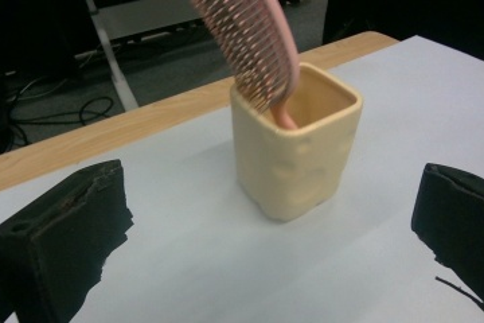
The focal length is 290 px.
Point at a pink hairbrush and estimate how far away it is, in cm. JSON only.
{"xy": [246, 23], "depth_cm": 16.4}
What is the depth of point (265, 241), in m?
0.260
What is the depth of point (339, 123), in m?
0.207
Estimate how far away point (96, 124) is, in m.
0.421
